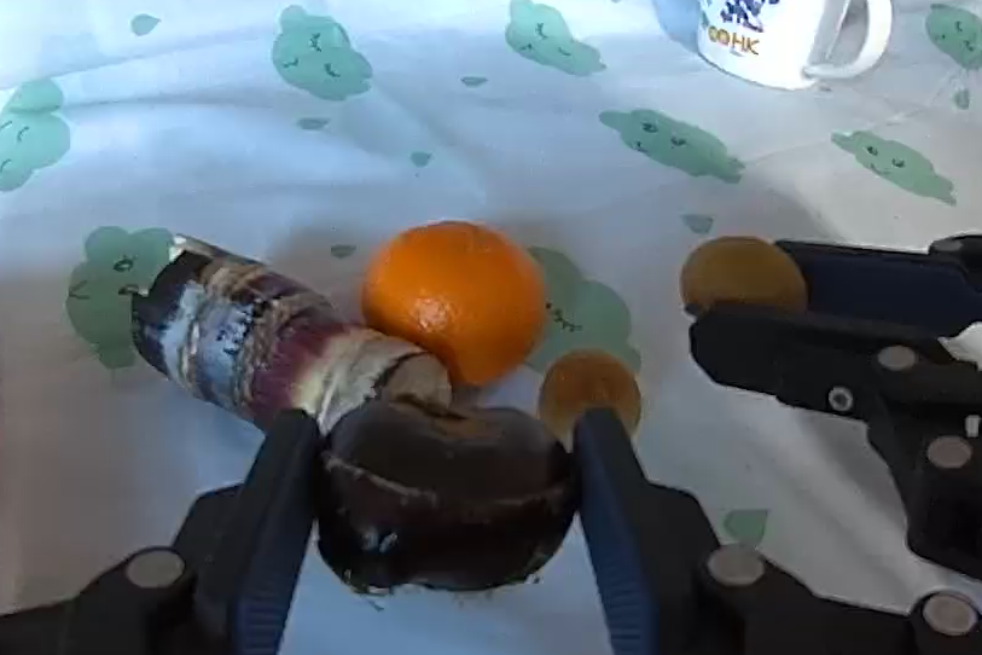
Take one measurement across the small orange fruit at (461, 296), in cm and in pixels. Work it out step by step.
Physical span ≈ 4.5 cm
Endpoints: (383, 246), (534, 343)
Span in pixels = sqrt((534 - 383)^2 + (343 - 246)^2) = 179 px
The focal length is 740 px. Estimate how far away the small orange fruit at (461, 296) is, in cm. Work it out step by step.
Depth = focal length * physical span / span in pixels = 740 * 4.5 / 179 = 18.6 cm
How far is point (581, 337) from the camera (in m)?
0.208
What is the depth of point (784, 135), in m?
0.313
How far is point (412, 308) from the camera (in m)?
0.176
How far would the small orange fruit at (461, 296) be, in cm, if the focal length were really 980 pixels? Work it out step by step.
Depth = focal length * physical span / span in pixels = 980 * 4.5 / 179 = 24.6 cm
